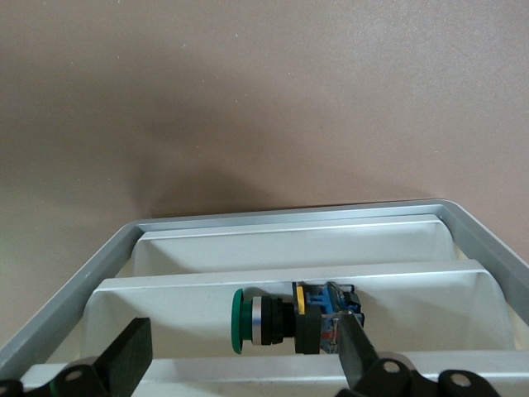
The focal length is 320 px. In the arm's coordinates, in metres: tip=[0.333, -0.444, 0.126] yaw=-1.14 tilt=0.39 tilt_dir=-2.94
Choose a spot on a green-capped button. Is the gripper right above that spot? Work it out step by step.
Green-capped button: at (288, 315)
Where the gripper would land: (246, 323)
Offset right in the image ≈ 0.022 m
Offset up in the image ≈ -0.015 m (measured parallel to the ground, though from here the point appears above the landing spot)
Image right, in the arm's axes = (cos(yaw), sin(yaw)) = (cos(-1.14), sin(-1.14)) = (0.418, -0.909)
Image up, in the arm's axes = (-sin(yaw), cos(yaw)) = (0.909, 0.418)
Move = offset right · image right + offset up · image up = 0.022 · (0.418, -0.909) + (-0.015) · (0.909, 0.418) = (-0.004, -0.026) m
Goal = tip + move = (0.333, -0.444) + (-0.004, -0.026) = (0.329, -0.470) m
Length of the move = √((-0.004)² + (-0.026)²) = 0.026 m
Lined up (within 0.02 m)? 0.026 ≥ 0.02, so no
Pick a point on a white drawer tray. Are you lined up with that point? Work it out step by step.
White drawer tray: at (164, 307)
Where the gripper would land: (246, 323)
Offset right in the image ≈ -0.062 m
Offset up in the image ≈ -0.030 m (measured parallel to the ground, though from here the point appears above the landing spot)
Image right, in the arm's axes = (cos(yaw), sin(yaw)) = (cos(-1.14), sin(-1.14)) = (0.418, -0.909)
Image up, in the arm's axes = (-sin(yaw), cos(yaw)) = (0.909, 0.418)
Move = offset right · image right + offset up · image up = -0.062 · (0.418, -0.909) + (-0.030) · (0.909, 0.418) = (-0.053, 0.044) m
Goal = tip + move = (0.333, -0.444) + (-0.053, 0.044) = (0.280, -0.400) m
Length of the move = √((-0.053)² + 0.044²) = 0.069 m
Lined up (within 0.02 m)? 0.069 ≥ 0.02, so no
